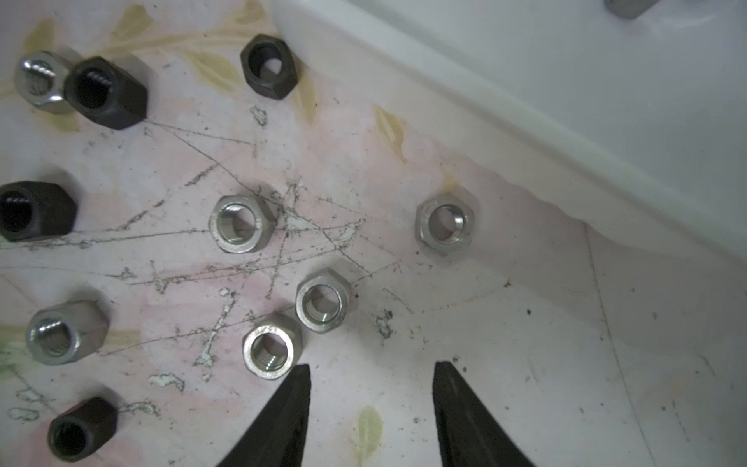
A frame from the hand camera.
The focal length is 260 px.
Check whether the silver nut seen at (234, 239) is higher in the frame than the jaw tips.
Yes
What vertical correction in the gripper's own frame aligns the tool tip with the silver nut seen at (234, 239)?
Up 31 millimeters
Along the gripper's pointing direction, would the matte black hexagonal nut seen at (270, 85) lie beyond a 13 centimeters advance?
No
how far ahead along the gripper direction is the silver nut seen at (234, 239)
41 millimeters
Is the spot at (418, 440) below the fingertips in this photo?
Yes
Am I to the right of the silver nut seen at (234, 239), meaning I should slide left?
Yes
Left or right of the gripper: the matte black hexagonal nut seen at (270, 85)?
Left
